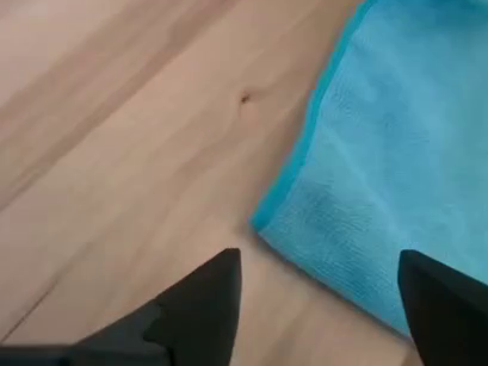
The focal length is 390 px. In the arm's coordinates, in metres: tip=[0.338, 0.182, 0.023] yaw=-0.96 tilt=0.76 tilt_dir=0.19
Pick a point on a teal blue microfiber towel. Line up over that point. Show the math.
Teal blue microfiber towel: pixel (474, 159)
Where the gripper would land: (276, 287)
Error right in the picture ~ 0.097 m
Error up in the picture ~ 0.064 m
Picture right, in the arm's axes = (cos(yaw), sin(yaw)) = (cos(-0.96), sin(-0.96)) = (0.574, -0.819)
Picture up, in the arm's axes = (-sin(yaw), cos(yaw)) = (0.819, 0.574)
Move = error right * picture right + error up * picture up = 0.097 * (0.574, -0.819) + 0.064 * (0.819, 0.574) = (0.108, -0.043) m
Goal = tip + move = (0.338, 0.182) + (0.108, -0.043) = (0.446, 0.139) m
Distance to move = sqrt(0.108**2 + (-0.043)**2) = 0.116 m
Lined up to begin with (within 0.02 m)? 0.116 >= 0.02, so no
